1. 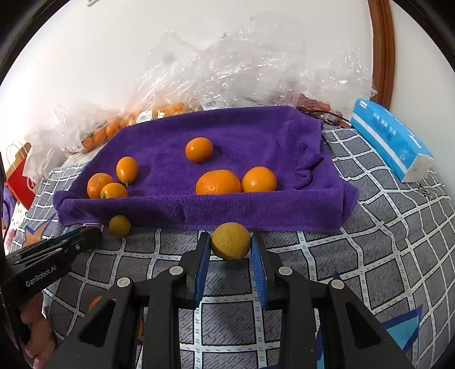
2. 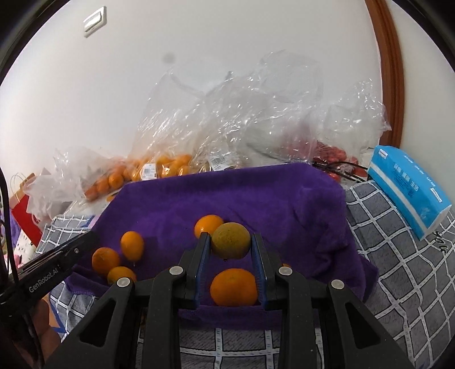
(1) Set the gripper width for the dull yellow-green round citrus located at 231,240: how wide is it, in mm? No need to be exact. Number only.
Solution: 25
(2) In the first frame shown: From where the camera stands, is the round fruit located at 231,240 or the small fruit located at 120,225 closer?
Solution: round fruit
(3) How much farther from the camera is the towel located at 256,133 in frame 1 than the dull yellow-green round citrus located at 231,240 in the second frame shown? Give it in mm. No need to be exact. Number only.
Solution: 156
